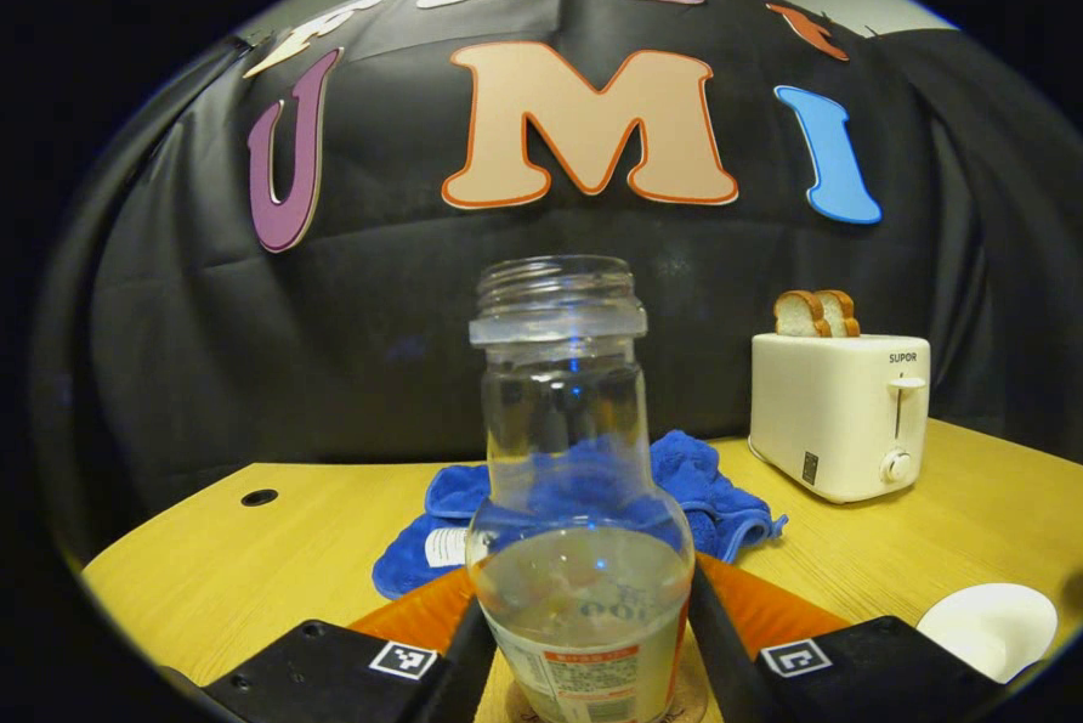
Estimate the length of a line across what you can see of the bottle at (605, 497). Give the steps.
Physical size ~ 4.8 cm
Endpoints: (488, 497), (670, 497)
Apparent size = 670 - 488 = 182 px
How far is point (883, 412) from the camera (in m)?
0.24
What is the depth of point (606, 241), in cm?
39.7
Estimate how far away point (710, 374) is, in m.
0.45
